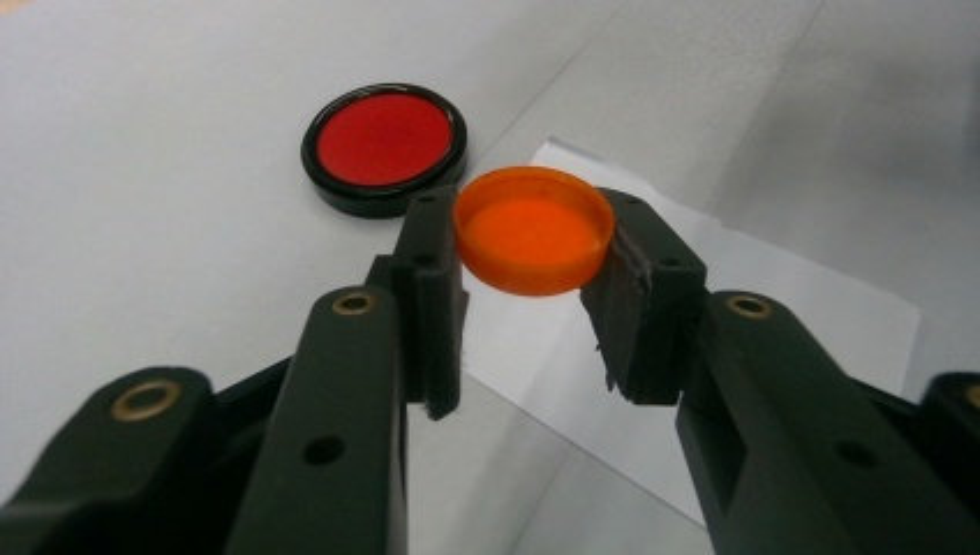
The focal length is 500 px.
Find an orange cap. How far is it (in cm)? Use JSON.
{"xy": [532, 230], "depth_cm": 7.8}
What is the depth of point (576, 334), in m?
0.172
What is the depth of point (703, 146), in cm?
21.9
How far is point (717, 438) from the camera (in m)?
0.065
